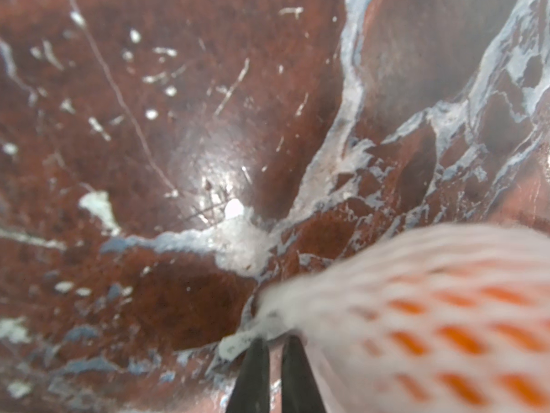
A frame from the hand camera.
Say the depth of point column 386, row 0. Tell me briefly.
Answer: Maybe 7.6 cm.
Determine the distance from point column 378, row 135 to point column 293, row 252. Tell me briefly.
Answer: Looks like 4.2 cm.
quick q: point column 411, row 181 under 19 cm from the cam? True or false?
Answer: true
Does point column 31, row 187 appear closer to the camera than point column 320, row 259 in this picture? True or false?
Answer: true
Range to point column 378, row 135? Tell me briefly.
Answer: Around 9.2 cm.
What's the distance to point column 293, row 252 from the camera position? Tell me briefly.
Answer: Its depth is about 9.3 cm.
